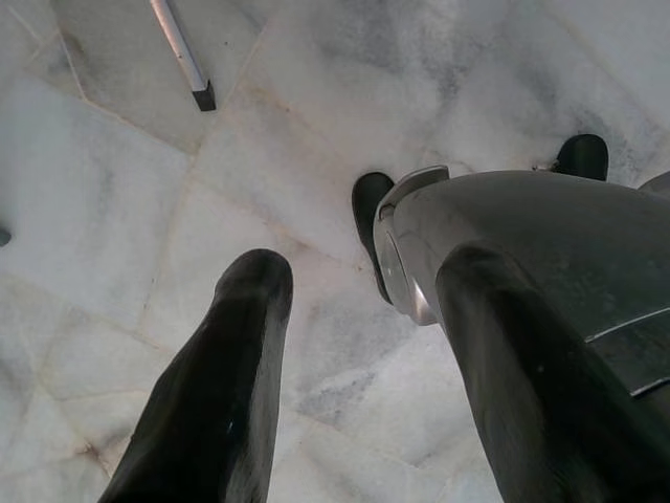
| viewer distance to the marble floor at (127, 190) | 23.1 in. |
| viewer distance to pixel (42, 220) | 23.5 in. |
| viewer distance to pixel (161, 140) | 22.6 in. |
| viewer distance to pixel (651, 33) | 21.8 in. |
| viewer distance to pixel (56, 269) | 24.0 in. |
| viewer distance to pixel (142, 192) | 23.2 in. |
